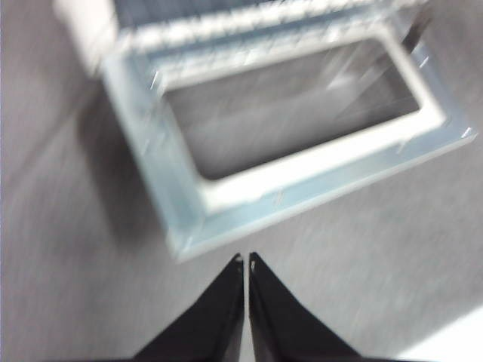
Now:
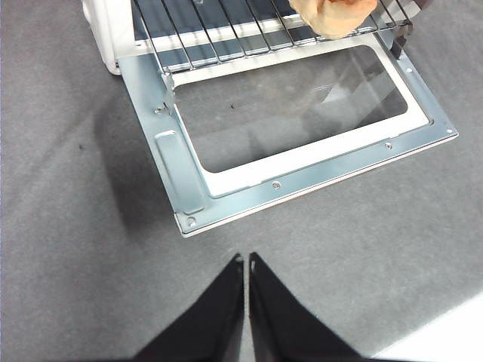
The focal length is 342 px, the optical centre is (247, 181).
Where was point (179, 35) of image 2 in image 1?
[171, 24]
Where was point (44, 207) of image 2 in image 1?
[27, 219]
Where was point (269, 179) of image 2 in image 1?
[271, 188]
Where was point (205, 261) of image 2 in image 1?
[202, 275]
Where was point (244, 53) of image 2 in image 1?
[244, 44]
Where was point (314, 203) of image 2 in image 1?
[318, 209]
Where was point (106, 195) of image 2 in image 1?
[94, 205]
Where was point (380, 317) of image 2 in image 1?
[385, 331]
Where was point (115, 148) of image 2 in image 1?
[103, 152]
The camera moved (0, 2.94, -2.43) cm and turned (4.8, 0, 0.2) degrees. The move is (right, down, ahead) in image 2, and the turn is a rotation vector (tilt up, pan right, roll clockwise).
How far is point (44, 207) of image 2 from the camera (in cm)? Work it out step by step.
Same point in image 1: (27, 219)
Lens distortion: small
Without the rotation = (27, 219) rotated by (-4.8, 0, -0.2) degrees = (24, 249)
Disparity in y = 249 − 207 = 42 px
Pixels from centre = 249 − 181 = 68 px
Depth = (focal length × move down − pixels from centre × move ahead) / disparity = (342 × 2.94 − 68 × (-2.43)) / 42 = (1005.48 − (-165.24)) / 42 = 1170.72 / 42 = 27.9 cm
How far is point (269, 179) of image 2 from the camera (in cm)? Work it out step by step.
Same point in image 1: (271, 188)
Lens distortion: small
Without the rotation = (271, 188) rotated by (-4.8, 0, -0.2) degrees = (271, 217)
Disparity in y = 217 − 179 = 38 px
Pixels from centre = 217 − 181 = 36 px
Depth = (focal length × move down − pixels from centre × move ahead) / disparity = (342 × 2.94 − 36 × (-2.43)) / 38 = (1005.48 − (-87.48)) / 38 = 1092.96 / 38 = 28.8 cm
